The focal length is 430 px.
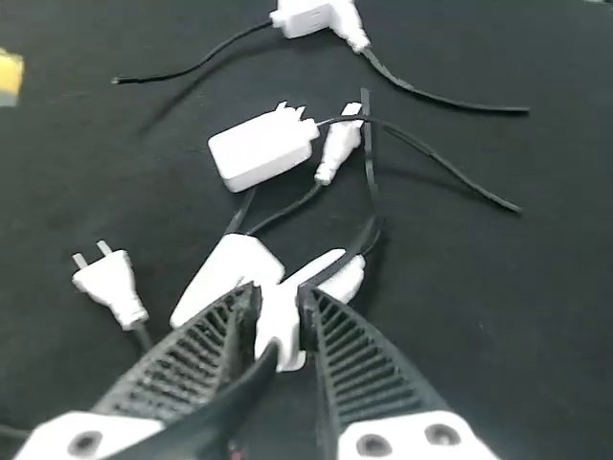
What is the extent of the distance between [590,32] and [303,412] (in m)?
0.331

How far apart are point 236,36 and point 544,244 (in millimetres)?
238

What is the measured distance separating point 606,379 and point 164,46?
1.054 ft

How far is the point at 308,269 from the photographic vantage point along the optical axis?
190mm

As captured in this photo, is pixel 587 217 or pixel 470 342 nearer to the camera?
pixel 470 342

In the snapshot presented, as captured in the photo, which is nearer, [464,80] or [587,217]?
[587,217]

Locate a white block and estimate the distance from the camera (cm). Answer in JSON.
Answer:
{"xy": [225, 274], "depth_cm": 19.3}

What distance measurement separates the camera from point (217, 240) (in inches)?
9.00

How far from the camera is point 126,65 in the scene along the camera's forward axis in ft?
0.966

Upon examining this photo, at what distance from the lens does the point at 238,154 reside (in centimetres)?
22.8

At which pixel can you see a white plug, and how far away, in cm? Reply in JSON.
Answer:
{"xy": [280, 331], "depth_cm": 11.7}

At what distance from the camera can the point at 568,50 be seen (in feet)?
1.001

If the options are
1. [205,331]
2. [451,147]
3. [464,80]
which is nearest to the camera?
[205,331]

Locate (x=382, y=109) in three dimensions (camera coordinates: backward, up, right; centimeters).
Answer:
(-27.6, 7.2, 5.2)

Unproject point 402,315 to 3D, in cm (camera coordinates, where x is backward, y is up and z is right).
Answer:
(-20.9, -4.4, 4.9)

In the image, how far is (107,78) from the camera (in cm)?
28.8

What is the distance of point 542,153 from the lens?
0.848 feet

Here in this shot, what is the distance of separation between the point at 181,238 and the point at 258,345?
128 millimetres

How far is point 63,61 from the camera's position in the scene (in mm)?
296
